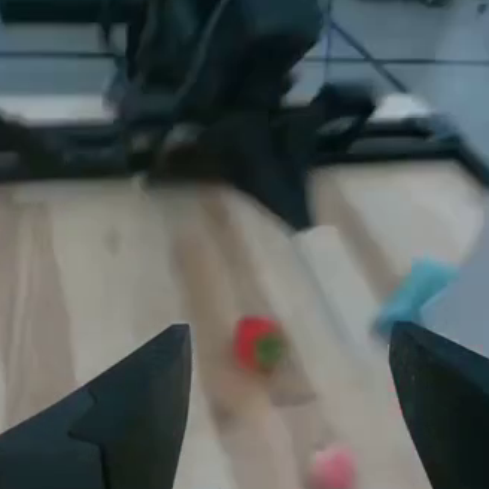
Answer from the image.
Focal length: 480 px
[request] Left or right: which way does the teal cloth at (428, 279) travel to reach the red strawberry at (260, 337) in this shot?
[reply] left
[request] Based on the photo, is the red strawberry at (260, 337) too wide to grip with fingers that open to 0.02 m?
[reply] Yes
